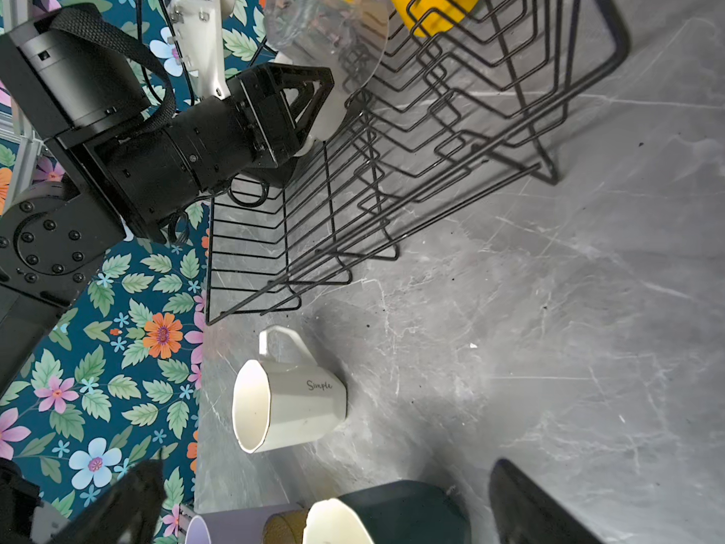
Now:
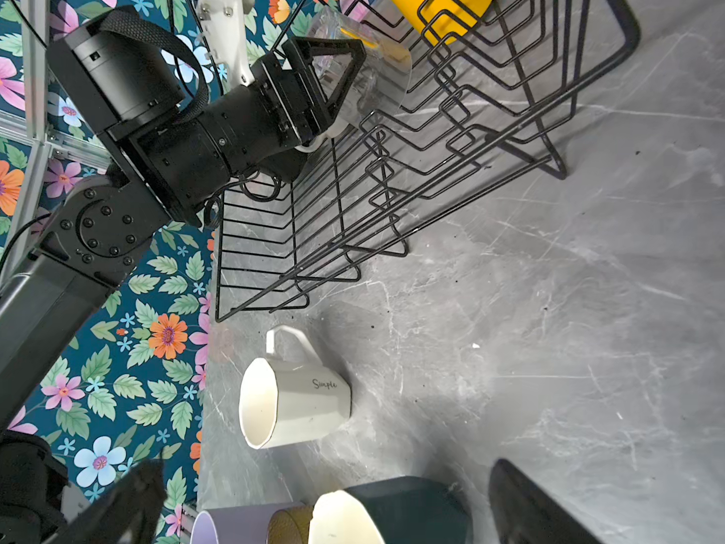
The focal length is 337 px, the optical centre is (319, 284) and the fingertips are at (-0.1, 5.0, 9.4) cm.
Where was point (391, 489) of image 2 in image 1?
[386, 495]
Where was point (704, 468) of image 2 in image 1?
[710, 474]
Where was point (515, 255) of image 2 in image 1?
[514, 252]
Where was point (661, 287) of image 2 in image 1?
[665, 285]
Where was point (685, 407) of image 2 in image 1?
[690, 410]
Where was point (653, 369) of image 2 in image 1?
[657, 371]
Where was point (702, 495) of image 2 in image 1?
[708, 503]
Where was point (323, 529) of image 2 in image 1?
[317, 537]
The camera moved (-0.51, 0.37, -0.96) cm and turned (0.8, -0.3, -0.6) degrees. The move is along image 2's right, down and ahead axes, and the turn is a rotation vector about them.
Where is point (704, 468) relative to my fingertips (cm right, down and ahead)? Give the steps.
Match in image 1: (710, 474)
Lens distortion: small
With the camera's turn undone = (710, 474) rotated by (-0.8, 0.3, 0.6) degrees = (715, 486)
Shift in y = 486 - 468 = 18 px
Pixels from centre = 486 - 284 = 202 px
Depth = (focal length × move down - pixels from centre × move ahead) / shift = (337 × 0.37 - 202 × (-0.96)) / 18 = (124.69 - (-193.92)) / 18 = 318.61 / 18 = 17.7 cm
Right of the camera ≈ 20.3 cm
Down from the camera ≈ 9.2 cm
Offset = (right, down, depth) - fingertips = (20.3, 9.2, 17.7) - (-0.1, 5.0, 9.4) = (20.4, 4.2, 8.3) cm
Between the fingers? no
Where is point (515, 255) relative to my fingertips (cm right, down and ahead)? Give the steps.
Match in image 1: (514, 252)
Lens distortion: small
With the camera's turn undone = (514, 252) rotated by (-0.8, 0.3, 0.6) degrees = (516, 259)
Shift in y = 259 - 255 = 4 px, too small to triangulate
Estimated depth ≈ 27.6 cm
Right of the camera ≈ 16.0 cm
Down from the camera ≈ -2.2 cm
Offset = (right, down, depth) - fingertips = (16.0, -2.2, 27.6) - (-0.1, 5.0, 9.4) = (16.1, -7.2, 18.2) cm
Between the fingers? no
